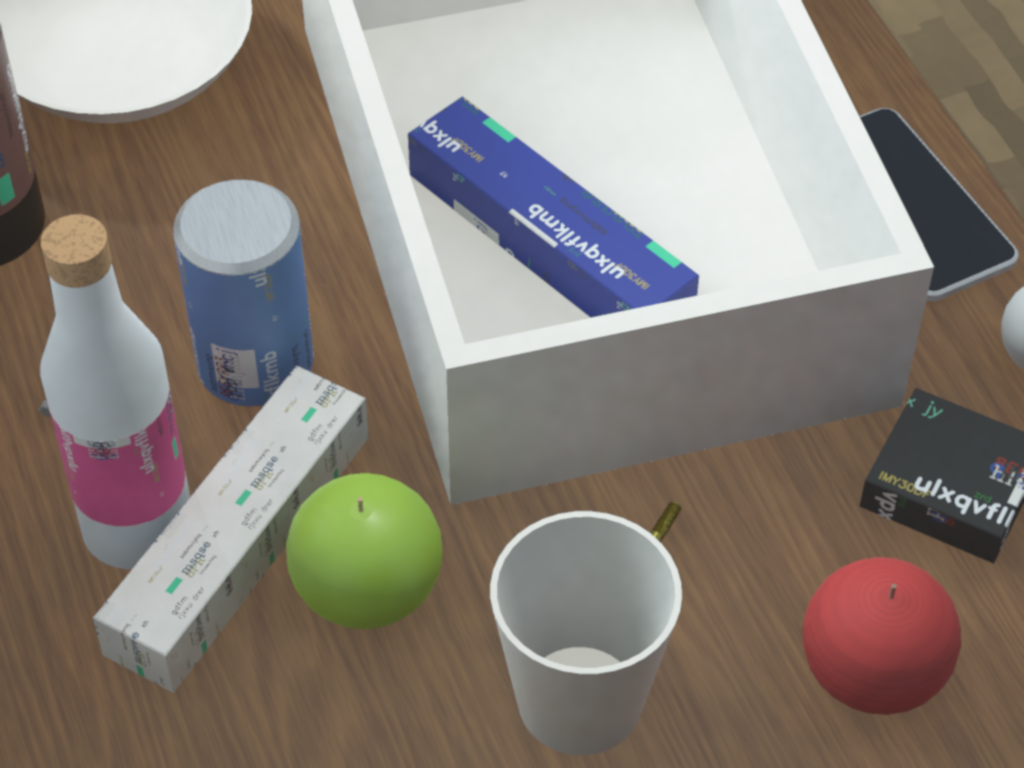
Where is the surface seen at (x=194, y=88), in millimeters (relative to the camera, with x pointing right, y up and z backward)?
(-190, 176, -1370)

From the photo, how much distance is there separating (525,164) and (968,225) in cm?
26.4

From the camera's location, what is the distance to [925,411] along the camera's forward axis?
124.8 cm

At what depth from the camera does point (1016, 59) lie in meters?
2.532

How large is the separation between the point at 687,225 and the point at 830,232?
3.81 inches

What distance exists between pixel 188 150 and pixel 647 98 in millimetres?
285

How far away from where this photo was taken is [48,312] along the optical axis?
4.339 ft

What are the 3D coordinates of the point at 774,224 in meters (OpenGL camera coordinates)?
(0.156, 0.095, -1.361)

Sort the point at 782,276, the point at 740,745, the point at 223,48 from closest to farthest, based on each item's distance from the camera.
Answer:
the point at 740,745
the point at 782,276
the point at 223,48

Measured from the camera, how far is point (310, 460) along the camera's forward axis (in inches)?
47.74

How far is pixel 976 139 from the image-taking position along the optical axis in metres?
2.458

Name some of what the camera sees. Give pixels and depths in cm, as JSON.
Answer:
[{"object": "box", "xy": [542, 215], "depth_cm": 131.4}]

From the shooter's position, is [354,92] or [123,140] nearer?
[354,92]

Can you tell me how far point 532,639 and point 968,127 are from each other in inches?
57.16

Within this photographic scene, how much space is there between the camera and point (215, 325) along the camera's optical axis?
1224mm

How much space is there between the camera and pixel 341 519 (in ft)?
3.765

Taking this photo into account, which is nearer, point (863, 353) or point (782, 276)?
point (863, 353)

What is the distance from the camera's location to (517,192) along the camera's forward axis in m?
1.325
